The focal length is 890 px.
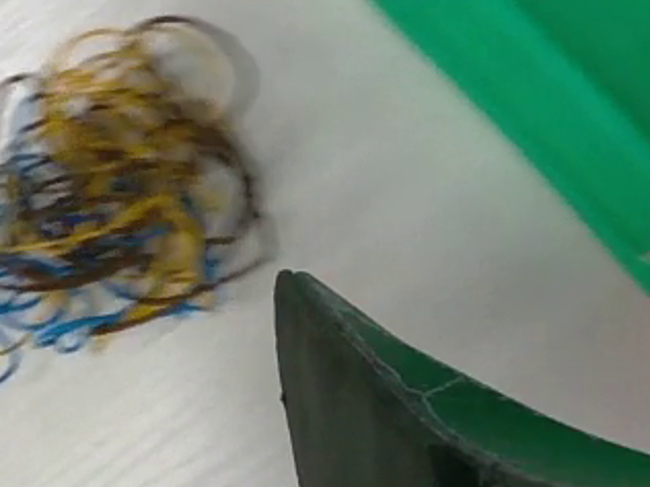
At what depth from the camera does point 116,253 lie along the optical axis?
26.9 centimetres

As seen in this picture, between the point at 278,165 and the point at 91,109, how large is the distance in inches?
2.37

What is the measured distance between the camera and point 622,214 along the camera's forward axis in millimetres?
244

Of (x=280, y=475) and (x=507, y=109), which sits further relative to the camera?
(x=280, y=475)

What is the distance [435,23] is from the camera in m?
0.235

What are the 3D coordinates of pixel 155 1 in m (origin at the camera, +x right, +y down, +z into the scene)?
(-0.052, -0.075, 0.268)

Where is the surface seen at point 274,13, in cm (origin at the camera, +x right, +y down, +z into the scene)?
(-1.6, -7.0, 27.0)

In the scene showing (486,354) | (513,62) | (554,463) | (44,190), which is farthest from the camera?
(486,354)

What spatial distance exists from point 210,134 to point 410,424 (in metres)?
0.195

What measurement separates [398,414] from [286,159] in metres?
0.190

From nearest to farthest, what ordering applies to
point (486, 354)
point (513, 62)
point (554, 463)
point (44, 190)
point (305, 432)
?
point (554, 463) → point (305, 432) → point (513, 62) → point (44, 190) → point (486, 354)

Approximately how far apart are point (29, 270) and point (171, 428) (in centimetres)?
6.8

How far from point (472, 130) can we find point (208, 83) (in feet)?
0.260

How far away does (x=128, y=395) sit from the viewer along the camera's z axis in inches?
11.17

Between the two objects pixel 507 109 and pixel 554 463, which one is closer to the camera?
pixel 554 463

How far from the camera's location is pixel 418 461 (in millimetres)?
84

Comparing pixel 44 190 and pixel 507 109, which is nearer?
pixel 507 109

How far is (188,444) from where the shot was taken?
0.286 metres

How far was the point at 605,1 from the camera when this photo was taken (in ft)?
0.893

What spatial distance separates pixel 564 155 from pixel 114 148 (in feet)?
0.408

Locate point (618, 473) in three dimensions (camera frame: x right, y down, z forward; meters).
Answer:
(0.021, 0.017, 0.074)

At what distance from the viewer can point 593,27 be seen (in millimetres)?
273

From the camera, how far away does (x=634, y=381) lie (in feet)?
0.949
